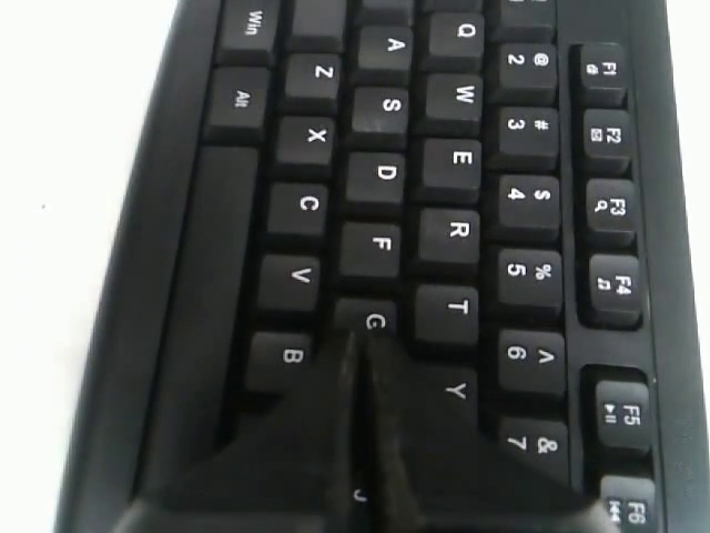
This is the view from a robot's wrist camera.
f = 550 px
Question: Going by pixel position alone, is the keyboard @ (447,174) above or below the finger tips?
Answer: above

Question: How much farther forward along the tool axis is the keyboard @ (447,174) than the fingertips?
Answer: approx. 33 millimeters

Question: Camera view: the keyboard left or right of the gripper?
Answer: right

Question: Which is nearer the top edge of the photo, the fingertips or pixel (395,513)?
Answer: the fingertips

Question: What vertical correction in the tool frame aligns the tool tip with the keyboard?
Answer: 42 millimeters up

